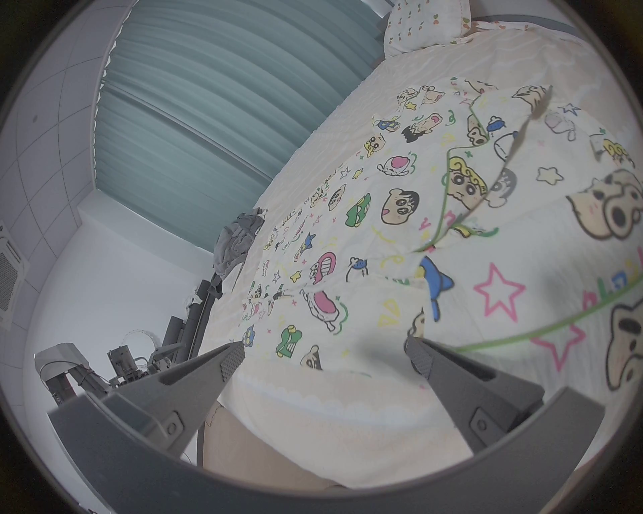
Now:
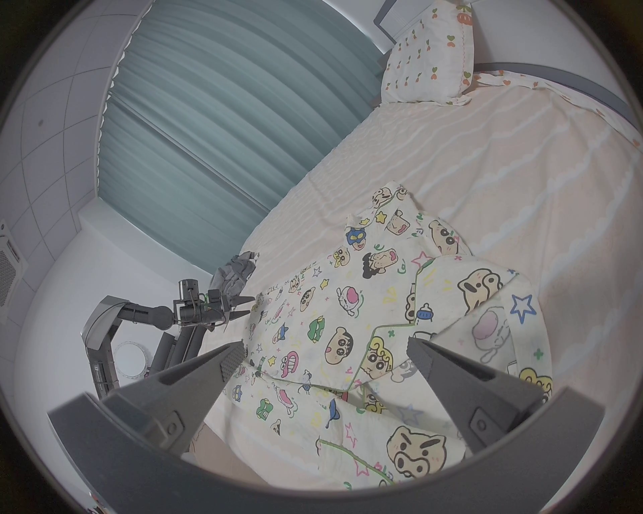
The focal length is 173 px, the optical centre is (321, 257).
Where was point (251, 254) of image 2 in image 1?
[259, 210]
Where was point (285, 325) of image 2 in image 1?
[311, 233]
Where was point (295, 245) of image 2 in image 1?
[311, 175]
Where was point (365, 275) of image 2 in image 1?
[410, 140]
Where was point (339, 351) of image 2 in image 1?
[400, 211]
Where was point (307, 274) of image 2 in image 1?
[332, 180]
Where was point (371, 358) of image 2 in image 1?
[457, 181]
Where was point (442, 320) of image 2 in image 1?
[516, 120]
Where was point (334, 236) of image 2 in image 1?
[357, 144]
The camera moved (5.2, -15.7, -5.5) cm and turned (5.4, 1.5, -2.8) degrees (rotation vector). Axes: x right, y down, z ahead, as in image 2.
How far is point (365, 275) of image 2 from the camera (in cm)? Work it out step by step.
In image 1: (410, 140)
Lens distortion: too large to triangulate
Estimated depth ≈ 25.9 cm
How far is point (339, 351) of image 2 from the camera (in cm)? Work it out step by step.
In image 1: (400, 211)
Lens distortion: too large to triangulate
Estimated depth ≈ 22.1 cm
